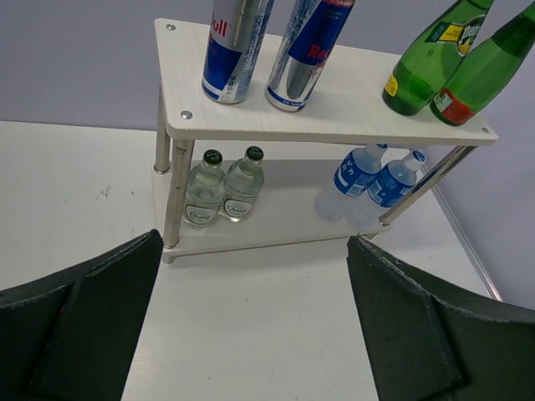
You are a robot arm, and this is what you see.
<question>What's the fingertip-to-target distance if the target is the silver can located at (x=238, y=20)?</question>
<answer>That's about 22.5 centimeters.</answer>
<question>Distance of the metal leg located at (x=182, y=146) from the gripper fingertips?</question>
<answer>I'd put it at 23.8 centimeters.</answer>
